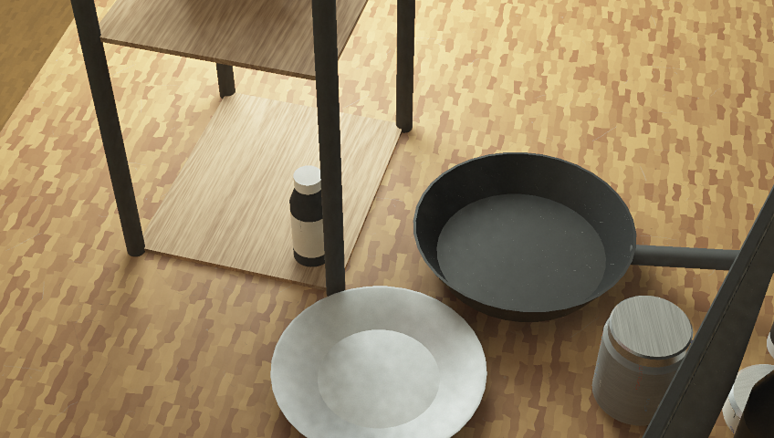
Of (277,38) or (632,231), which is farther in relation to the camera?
(632,231)

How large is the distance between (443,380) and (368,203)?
26.1 cm

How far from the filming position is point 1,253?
130.4cm

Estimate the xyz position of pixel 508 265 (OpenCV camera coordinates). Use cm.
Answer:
(13.3, 5.0, 128.9)

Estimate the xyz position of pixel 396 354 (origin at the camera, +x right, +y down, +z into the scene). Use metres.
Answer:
(0.010, 0.138, 1.202)

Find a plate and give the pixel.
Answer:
(378, 367)

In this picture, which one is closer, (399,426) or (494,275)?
(399,426)

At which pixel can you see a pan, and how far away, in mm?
[535,236], 1319 mm

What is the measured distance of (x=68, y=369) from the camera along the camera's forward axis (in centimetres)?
119.3

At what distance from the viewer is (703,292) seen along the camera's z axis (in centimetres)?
126.7

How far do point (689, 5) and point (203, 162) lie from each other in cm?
71.6

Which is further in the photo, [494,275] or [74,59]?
[74,59]

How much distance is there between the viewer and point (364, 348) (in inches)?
47.54

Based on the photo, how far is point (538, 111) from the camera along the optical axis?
58.12 inches

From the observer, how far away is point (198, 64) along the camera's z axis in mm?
1541

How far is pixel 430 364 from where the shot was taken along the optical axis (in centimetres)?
119.3

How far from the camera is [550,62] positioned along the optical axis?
1546mm

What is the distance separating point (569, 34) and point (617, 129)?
0.648 feet

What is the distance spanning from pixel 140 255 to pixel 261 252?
0.134m
